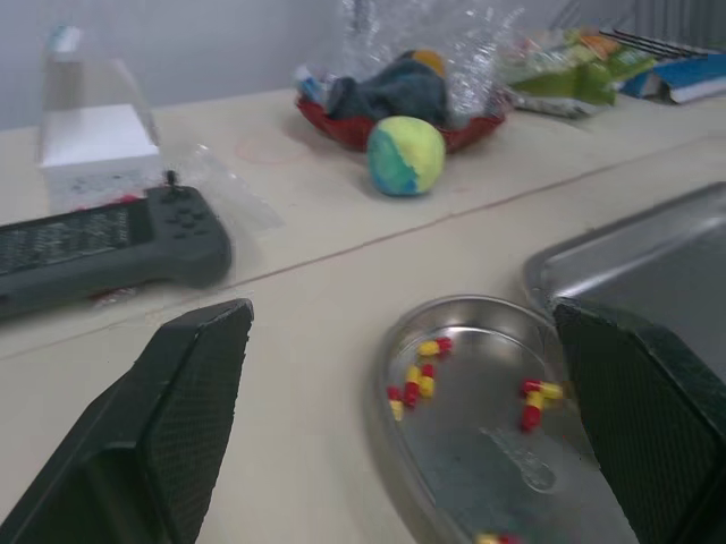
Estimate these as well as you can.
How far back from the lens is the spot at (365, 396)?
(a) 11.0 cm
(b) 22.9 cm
(b)
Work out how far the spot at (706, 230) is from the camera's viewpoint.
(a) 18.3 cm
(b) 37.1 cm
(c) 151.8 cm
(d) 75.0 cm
(b)
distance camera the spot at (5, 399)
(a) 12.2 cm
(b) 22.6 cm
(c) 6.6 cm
(b)
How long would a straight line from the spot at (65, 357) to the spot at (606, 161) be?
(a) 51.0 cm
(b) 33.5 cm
(a)
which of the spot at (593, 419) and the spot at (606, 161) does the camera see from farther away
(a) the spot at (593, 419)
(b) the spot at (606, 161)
(b)
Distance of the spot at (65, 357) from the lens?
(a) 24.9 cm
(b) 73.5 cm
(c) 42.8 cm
(a)
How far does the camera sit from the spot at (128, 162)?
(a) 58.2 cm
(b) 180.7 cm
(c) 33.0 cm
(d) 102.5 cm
(c)
